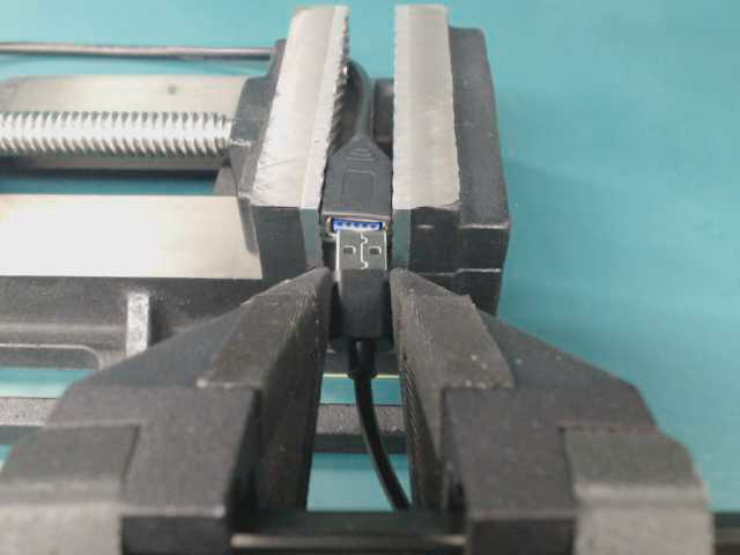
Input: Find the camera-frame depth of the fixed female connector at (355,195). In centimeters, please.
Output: The camera is 20.1cm from the fixed female connector at (355,195).
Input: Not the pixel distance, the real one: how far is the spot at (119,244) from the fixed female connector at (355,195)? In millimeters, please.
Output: I get 79mm.
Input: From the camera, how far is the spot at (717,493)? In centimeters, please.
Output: 19.9cm from the camera.
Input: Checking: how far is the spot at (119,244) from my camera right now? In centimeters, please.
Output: 23.0cm from the camera.
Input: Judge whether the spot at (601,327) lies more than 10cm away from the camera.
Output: yes
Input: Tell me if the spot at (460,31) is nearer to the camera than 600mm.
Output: yes
